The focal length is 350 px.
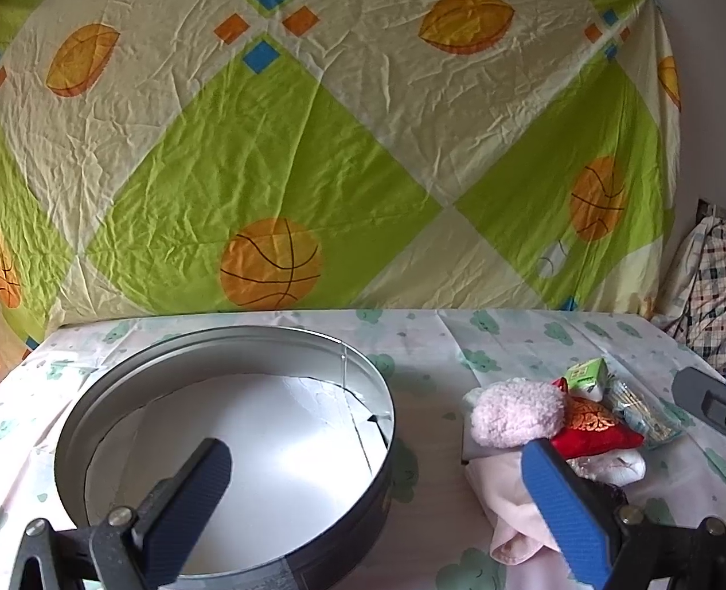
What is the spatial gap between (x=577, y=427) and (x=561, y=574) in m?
0.109

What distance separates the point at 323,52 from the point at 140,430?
480mm

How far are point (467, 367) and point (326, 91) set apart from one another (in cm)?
38.9

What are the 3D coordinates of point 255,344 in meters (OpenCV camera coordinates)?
(-0.113, 0.050, 0.353)

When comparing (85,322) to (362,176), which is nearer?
(362,176)

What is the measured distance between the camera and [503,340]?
1.529 feet

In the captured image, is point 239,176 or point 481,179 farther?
point 481,179

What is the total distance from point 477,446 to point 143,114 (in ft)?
1.803

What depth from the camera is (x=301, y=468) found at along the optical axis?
0.821 feet

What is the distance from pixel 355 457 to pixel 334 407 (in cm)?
6.4

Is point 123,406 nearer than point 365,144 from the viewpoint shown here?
Yes

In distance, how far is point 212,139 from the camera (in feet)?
1.302

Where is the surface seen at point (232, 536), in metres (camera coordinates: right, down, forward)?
(-0.091, 0.159, 0.183)

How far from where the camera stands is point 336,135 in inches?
16.52

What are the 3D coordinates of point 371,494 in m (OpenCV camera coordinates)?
(0.004, 0.105, 0.164)

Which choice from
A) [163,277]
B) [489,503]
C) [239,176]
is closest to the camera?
[489,503]

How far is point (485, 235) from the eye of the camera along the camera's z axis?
0.526 m

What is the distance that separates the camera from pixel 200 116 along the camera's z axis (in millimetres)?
383

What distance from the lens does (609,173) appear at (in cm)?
48.1

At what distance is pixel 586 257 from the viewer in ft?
1.784

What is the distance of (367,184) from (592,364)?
13.98 inches

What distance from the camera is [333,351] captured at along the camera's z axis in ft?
1.074

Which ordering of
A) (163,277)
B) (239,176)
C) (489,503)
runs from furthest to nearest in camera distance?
(163,277) > (239,176) > (489,503)
